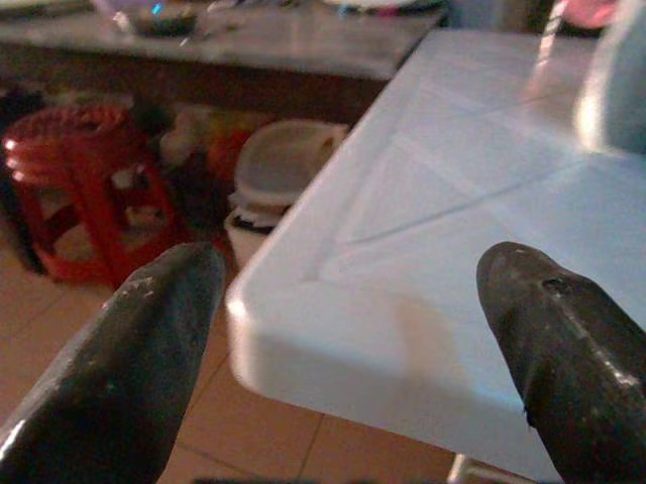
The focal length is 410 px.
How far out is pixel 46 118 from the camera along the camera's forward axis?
94.9 centimetres

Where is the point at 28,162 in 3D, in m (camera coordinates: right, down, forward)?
(-0.640, -0.170, 0.873)

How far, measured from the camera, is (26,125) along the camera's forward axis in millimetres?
926

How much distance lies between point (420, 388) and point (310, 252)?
7.5cm

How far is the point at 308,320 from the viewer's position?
15.0 centimetres

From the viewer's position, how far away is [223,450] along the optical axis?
2.586 ft

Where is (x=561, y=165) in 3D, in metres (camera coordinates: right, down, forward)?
(0.157, -0.051, 0.271)

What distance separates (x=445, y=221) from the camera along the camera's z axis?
0.210 metres

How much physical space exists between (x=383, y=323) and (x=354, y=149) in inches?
6.04

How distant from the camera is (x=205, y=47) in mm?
560

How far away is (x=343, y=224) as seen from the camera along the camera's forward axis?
0.202 metres

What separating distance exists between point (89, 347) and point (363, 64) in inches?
19.52

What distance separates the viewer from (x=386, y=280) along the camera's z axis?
17.0 cm

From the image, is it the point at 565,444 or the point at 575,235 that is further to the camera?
the point at 575,235

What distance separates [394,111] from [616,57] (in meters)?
0.154

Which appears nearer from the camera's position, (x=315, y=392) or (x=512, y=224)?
(x=315, y=392)

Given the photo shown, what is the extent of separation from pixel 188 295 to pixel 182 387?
1.7cm

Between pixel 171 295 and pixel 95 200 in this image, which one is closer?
pixel 171 295

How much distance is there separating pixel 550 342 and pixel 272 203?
0.889 m

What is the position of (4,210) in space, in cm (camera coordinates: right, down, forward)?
(-78.1, -7.7, 98.7)

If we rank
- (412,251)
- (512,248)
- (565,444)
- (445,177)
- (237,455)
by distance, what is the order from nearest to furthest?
(565,444)
(512,248)
(412,251)
(445,177)
(237,455)

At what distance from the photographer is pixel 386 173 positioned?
250 millimetres

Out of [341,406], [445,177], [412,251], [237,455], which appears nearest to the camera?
[341,406]
